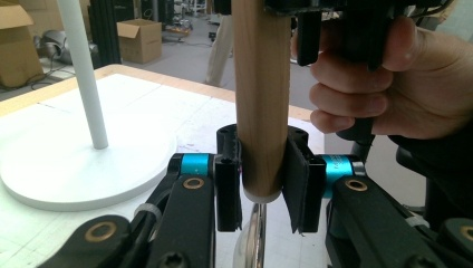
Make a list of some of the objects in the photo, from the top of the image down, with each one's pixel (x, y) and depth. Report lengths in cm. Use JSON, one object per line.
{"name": "cardboard box", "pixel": [140, 39], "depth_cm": 232.3}
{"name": "white round stand", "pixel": [56, 165], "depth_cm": 28.9}

